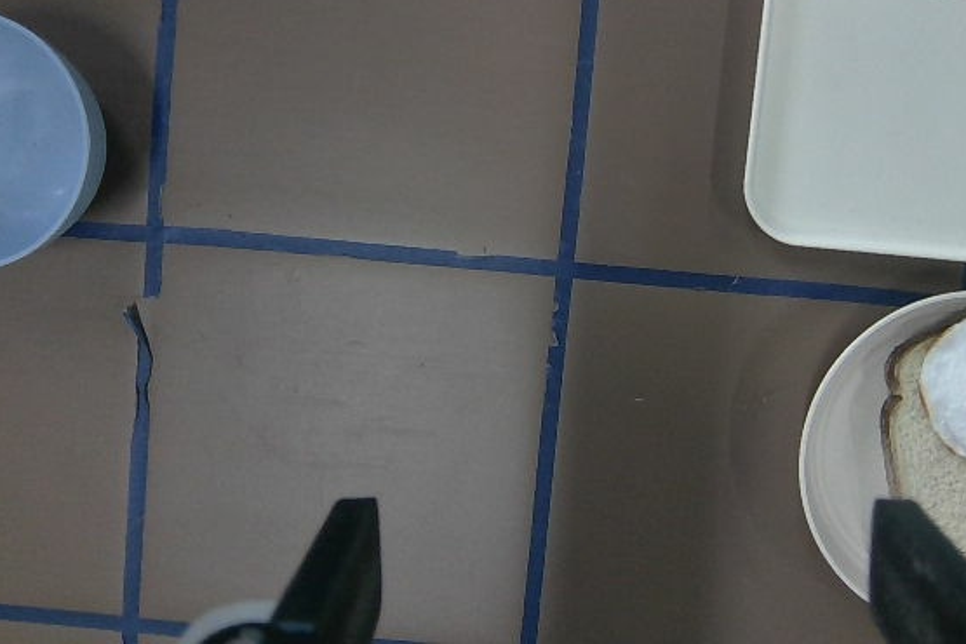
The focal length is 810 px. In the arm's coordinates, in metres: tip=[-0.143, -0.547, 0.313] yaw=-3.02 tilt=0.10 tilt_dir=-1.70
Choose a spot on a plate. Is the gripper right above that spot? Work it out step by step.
Plate: pixel (839, 481)
Where the gripper would land: (569, 318)
Offset right in the picture ~ 0.158 m
Offset up in the picture ~ -0.099 m
Picture right, in the arm's axes = (cos(yaw), sin(yaw)) = (cos(-3.02), sin(-3.02)) = (-0.993, -0.121)
Picture up, in the arm's axes = (-sin(yaw), cos(yaw)) = (0.121, -0.993)
Move = offset right * picture right + offset up * picture up = 0.158 * (-0.993, -0.121) + (-0.099) * (0.121, -0.993) = (-0.169, 0.079) m
Goal = tip + move = (-0.143, -0.547) + (-0.169, 0.079) = (-0.312, -0.468) m
Length of the move = sqrt((-0.169)**2 + 0.079**2) = 0.187 m
Lined up (within 0.02 m)? 0.187 >= 0.02, so no
